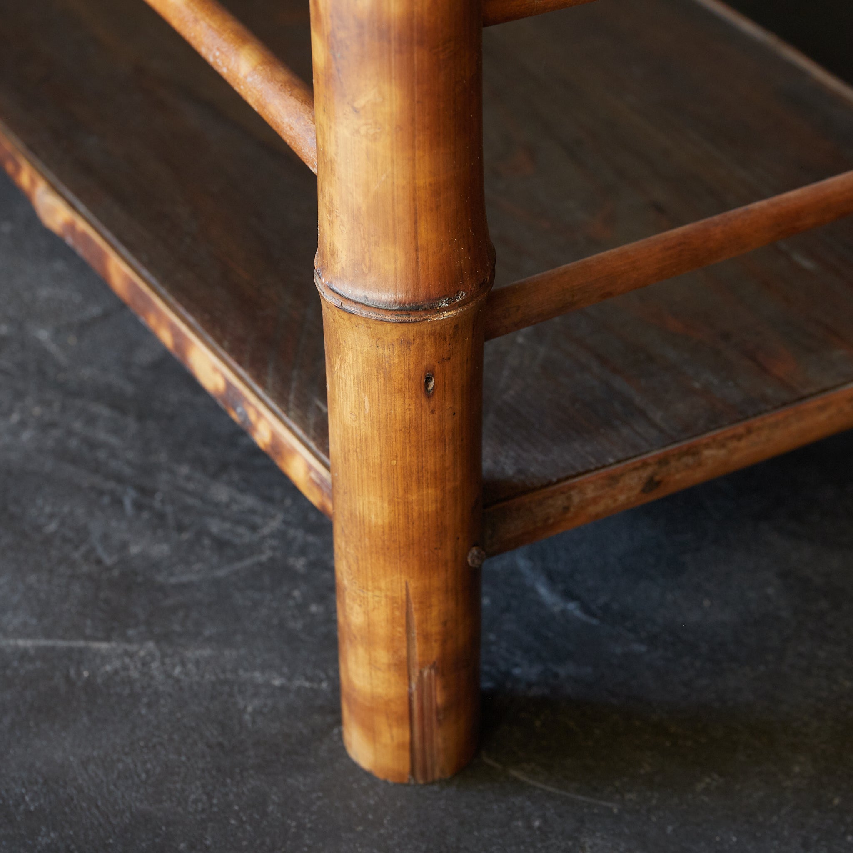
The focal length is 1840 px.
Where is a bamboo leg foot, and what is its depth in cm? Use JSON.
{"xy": [405, 538], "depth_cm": 41.9}
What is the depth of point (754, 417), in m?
0.47
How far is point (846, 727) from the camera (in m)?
0.49
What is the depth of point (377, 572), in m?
0.43
